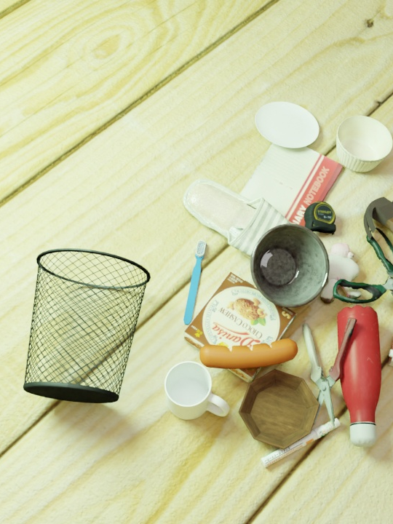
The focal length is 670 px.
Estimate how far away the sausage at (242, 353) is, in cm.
110.9
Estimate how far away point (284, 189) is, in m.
1.321
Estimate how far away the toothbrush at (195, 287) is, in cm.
121.4
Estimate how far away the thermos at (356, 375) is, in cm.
114.4
